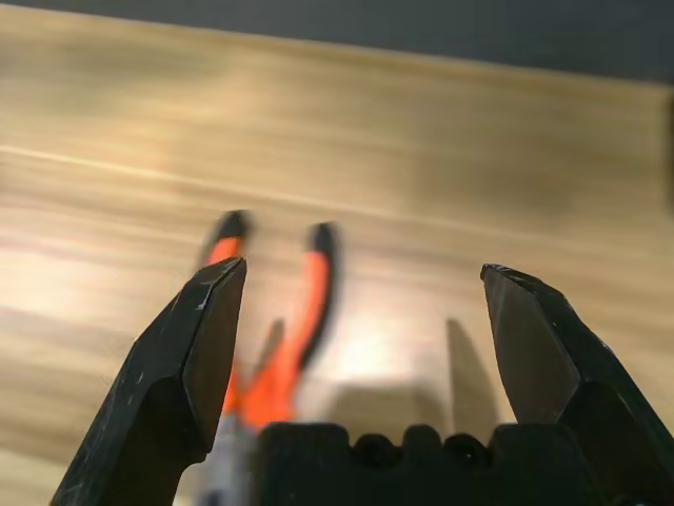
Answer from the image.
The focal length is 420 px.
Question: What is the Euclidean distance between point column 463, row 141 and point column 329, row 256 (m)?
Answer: about 0.093m

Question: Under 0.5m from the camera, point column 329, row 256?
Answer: yes

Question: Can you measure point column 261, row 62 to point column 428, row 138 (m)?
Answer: about 0.108m

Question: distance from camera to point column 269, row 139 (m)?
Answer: about 0.225m

